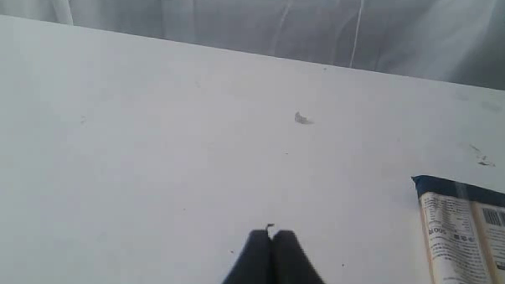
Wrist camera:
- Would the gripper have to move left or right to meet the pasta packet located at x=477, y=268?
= right
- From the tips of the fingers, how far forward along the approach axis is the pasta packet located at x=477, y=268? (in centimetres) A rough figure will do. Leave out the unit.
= 17
